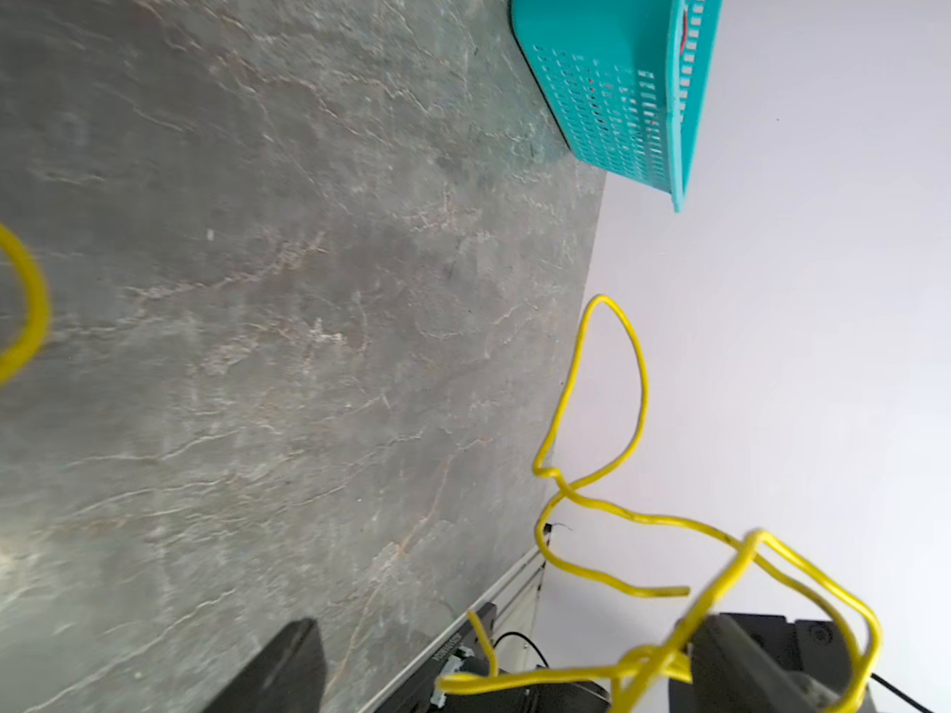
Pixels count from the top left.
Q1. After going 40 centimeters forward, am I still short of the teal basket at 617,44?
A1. no

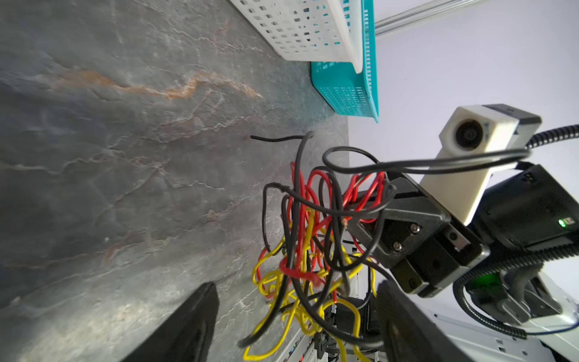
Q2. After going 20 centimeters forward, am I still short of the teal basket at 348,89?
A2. yes

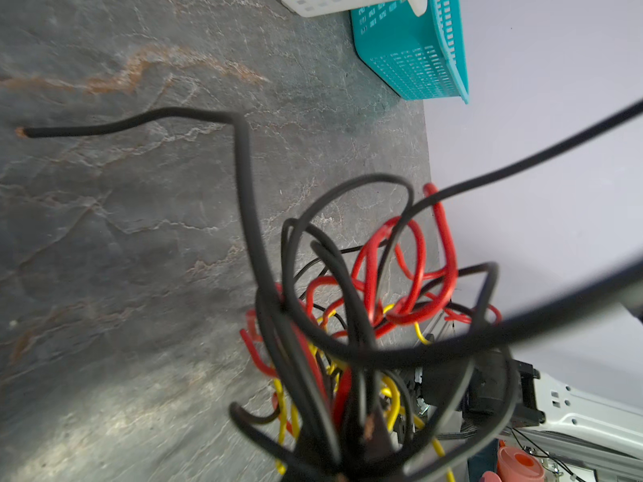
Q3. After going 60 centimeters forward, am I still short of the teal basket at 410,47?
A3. no

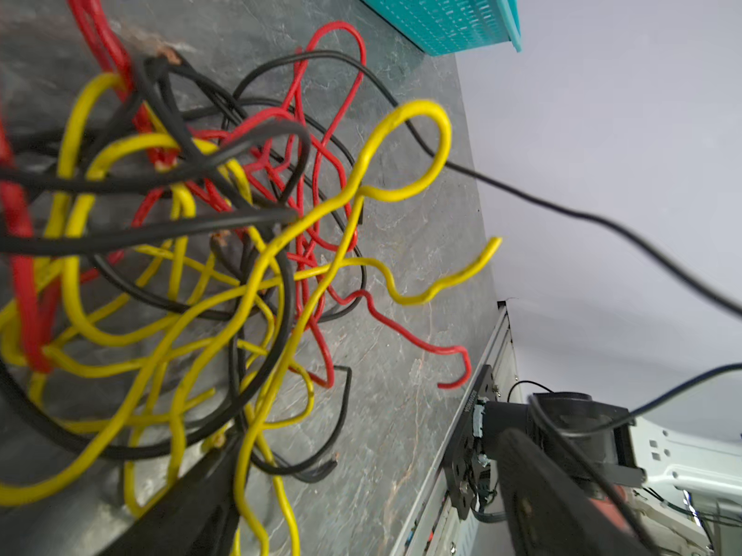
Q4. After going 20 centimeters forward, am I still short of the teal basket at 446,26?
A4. yes

